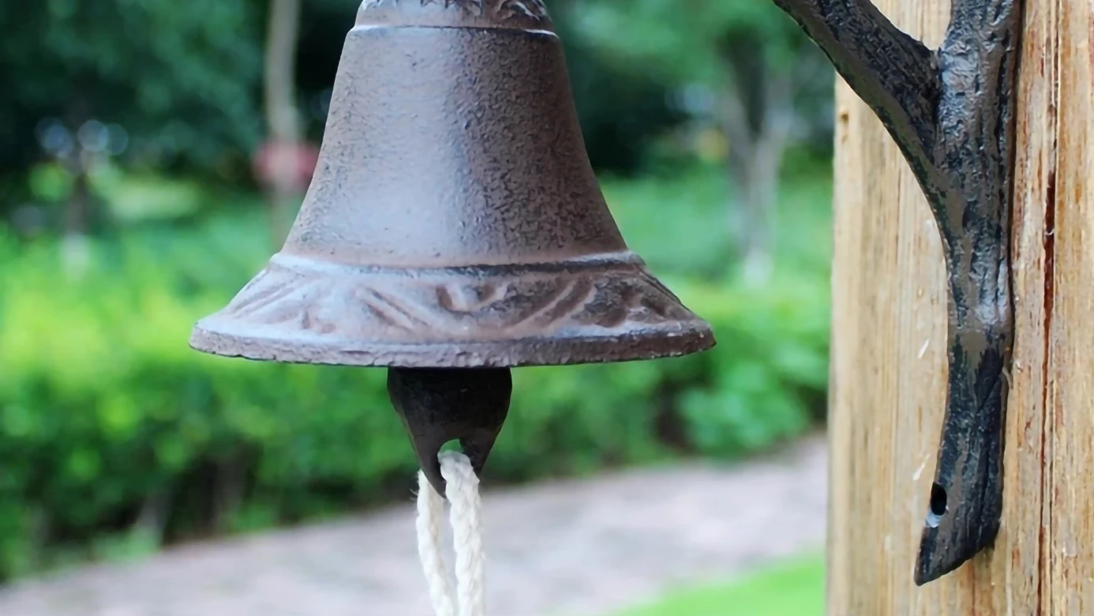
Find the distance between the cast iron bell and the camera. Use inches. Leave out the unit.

16.9

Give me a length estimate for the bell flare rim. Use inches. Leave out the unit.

3.8

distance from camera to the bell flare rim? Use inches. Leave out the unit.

15.7

